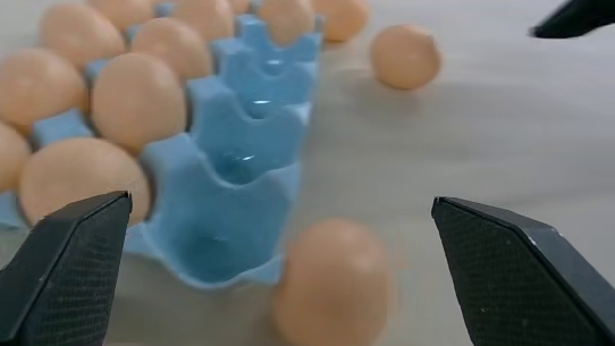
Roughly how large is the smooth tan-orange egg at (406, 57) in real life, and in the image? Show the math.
Actual size ≈ 4.3 cm
Edge pixels: (370, 57), (441, 57)
Size in the image = 441 - 370 = 71 px
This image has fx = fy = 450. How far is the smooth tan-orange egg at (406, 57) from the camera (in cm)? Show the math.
Distance from the camera = focal length · actual size / size in the image = 450 · 4.3 / 71 = 27.3 cm
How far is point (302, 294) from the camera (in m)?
0.131
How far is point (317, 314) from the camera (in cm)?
13.0
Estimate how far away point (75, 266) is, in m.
0.072
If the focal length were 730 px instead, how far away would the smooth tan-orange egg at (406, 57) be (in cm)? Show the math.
Distance from the camera = focal length · actual size / size in the image = 730 · 4.3 / 71 = 44.2 cm
